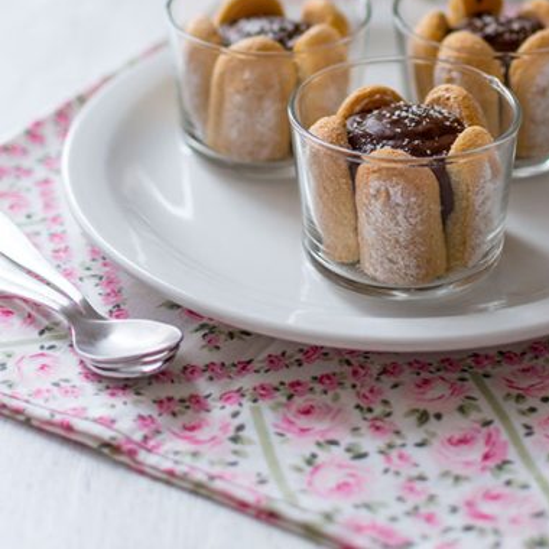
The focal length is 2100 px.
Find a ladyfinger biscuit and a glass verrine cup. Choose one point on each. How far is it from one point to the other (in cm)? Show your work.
Ladyfinger biscuit: pixel (333, 192), depth ≈ 78.8 cm
Glass verrine cup: pixel (396, 181), depth ≈ 77.2 cm
Difference across the image ≈ 2.4 cm
Depth difference = 78.8 - 77.2 = 1.6 cm
Distance = √(difference across the image² + depth difference²) = √(2.4² + 1.6²) = 2.9 cm
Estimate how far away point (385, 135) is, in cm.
79.3
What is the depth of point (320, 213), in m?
0.794
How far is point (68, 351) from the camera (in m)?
0.783
